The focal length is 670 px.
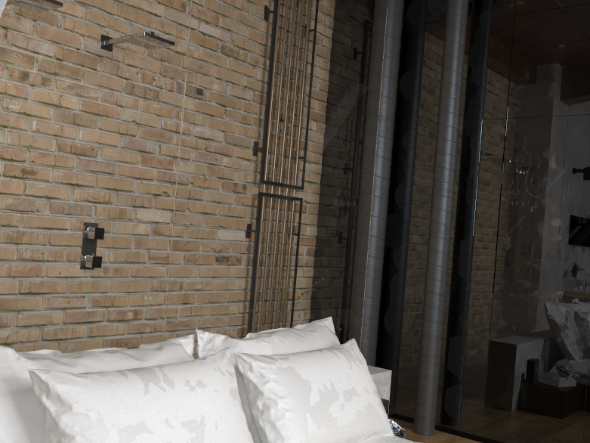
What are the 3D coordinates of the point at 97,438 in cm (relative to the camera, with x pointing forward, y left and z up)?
(170, 51, -55)

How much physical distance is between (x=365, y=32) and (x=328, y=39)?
340mm

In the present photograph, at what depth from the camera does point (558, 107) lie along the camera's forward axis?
13.1ft

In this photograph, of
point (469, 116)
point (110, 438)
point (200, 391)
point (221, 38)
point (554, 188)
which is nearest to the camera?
point (110, 438)

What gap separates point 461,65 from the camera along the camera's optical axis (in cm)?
420

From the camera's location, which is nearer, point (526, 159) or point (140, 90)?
point (140, 90)

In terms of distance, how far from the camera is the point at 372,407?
2.64 m

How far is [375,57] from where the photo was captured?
3670mm

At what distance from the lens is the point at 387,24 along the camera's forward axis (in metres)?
4.50

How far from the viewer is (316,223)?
131 inches

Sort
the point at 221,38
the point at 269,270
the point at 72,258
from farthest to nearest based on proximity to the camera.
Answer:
the point at 269,270
the point at 221,38
the point at 72,258

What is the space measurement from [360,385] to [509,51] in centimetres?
256

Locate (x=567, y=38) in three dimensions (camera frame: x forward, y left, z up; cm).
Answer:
(399, -162, 108)

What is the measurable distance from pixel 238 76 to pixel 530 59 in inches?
84.2

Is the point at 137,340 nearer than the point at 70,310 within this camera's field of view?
No

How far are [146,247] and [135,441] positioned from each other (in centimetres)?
91

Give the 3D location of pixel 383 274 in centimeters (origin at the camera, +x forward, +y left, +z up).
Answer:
(467, -62, -37)

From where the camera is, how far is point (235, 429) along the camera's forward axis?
80.9 inches

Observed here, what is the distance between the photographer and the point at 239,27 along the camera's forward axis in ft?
9.33

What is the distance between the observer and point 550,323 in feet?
12.9

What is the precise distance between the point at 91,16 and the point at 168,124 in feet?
1.58

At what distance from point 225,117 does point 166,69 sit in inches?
13.9

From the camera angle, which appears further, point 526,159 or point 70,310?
point 526,159
